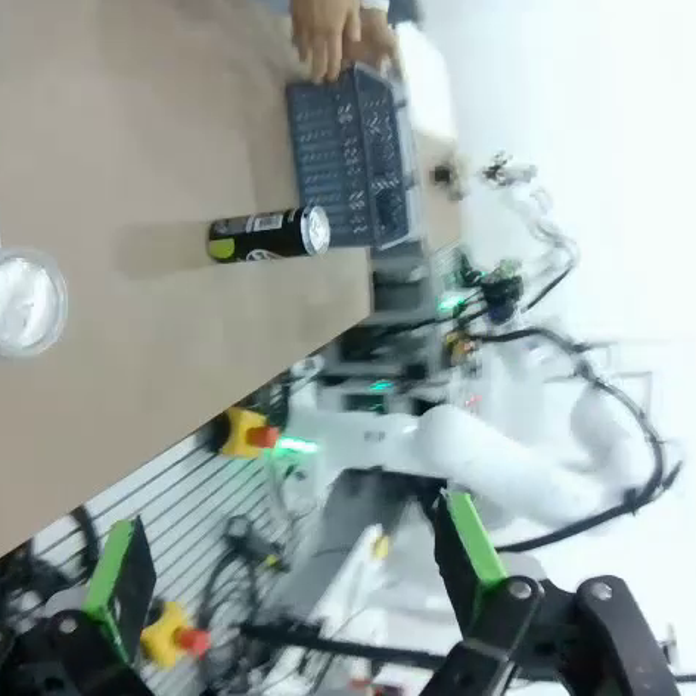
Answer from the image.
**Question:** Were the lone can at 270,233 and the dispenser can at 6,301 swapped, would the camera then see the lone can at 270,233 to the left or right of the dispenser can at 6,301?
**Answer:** Left

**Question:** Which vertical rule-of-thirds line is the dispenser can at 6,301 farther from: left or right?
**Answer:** Right

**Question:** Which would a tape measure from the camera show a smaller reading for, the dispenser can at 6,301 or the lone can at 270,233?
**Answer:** The dispenser can

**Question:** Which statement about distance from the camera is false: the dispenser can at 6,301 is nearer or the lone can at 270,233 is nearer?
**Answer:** The lone can is nearer

